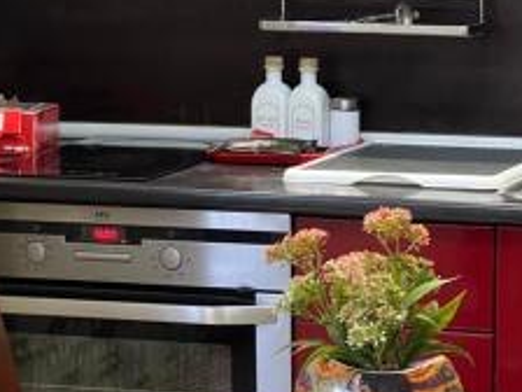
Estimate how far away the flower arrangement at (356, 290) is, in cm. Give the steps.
Endpoints: (286, 292), (467, 292)
Actual size ≈ 16.3 cm
Size in pixels = 467 - 286 = 181 px
Focal length ≈ 2110 px
Distance from the camera = focal length × actual size / size in pixels = 2110 × 16.3 / 181 = 190.0 cm
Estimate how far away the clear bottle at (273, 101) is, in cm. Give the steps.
Endpoints: (274, 55), (267, 136)
Actual size ≈ 16.1 cm
Size in pixels = √((274 - 267)² + (136 - 55)²) = 81 px
Distance from the camera = focal length × actual size / size in pixels = 2110 × 16.1 / 81 = 419.4 cm
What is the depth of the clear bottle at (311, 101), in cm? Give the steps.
Endpoints: (310, 56), (307, 142)
Actual size ≈ 16.8 cm
Size in pixels = √((310 - 307)² + (142 - 56)²) = 86 px
Distance from the camera = focal length × actual size / size in pixels = 2110 × 16.8 / 86 = 412.2 cm
